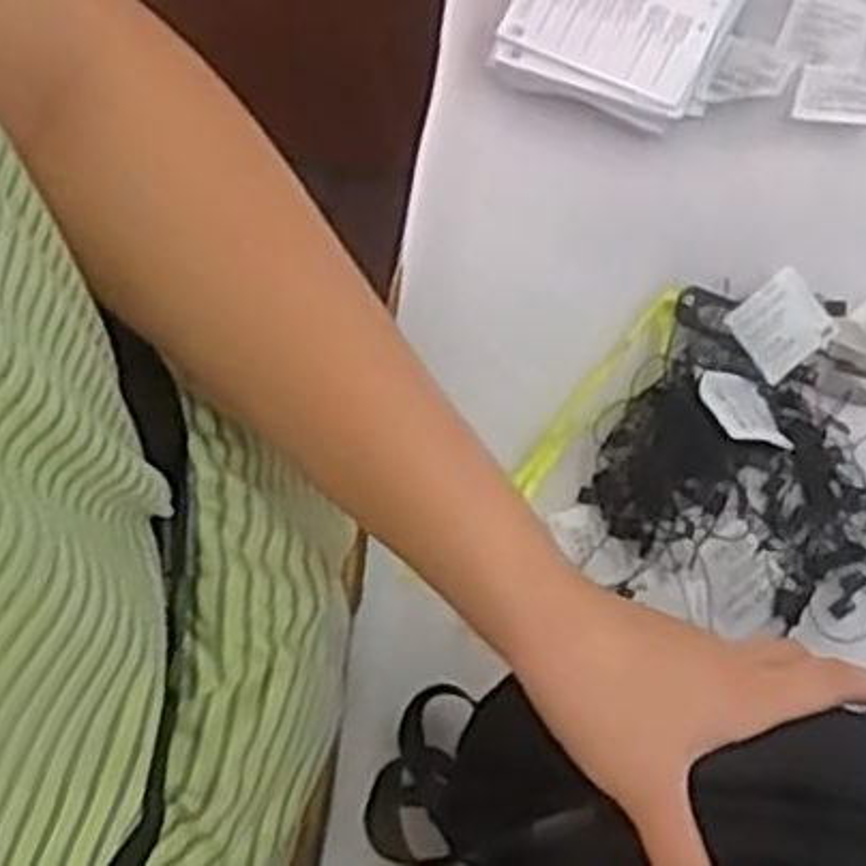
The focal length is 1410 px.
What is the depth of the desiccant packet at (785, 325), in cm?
61.9
